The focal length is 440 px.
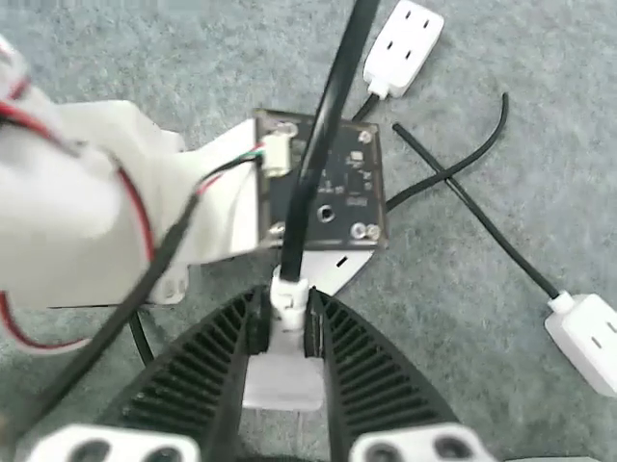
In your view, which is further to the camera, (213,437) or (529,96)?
(529,96)

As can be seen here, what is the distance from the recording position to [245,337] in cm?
11.0

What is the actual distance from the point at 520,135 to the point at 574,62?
0.209 ft

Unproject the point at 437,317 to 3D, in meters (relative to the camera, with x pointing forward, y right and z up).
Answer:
(0.243, 0.074, -0.050)

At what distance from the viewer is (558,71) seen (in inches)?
10.81

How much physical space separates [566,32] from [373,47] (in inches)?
5.33

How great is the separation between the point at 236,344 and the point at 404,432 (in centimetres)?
4.5

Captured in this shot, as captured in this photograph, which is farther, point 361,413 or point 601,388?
point 601,388

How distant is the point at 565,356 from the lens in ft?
0.788

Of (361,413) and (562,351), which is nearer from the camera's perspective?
(361,413)

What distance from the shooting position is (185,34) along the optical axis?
0.278 metres

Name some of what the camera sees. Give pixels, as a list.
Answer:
- white outlet socket [281, 380]

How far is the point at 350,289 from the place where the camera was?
0.243 metres

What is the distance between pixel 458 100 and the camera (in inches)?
10.57

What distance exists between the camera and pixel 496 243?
0.252 m

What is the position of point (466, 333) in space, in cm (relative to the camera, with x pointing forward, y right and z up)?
(24.2, 8.9, -5.9)

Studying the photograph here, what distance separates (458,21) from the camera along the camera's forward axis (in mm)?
279

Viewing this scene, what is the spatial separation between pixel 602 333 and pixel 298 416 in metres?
0.162
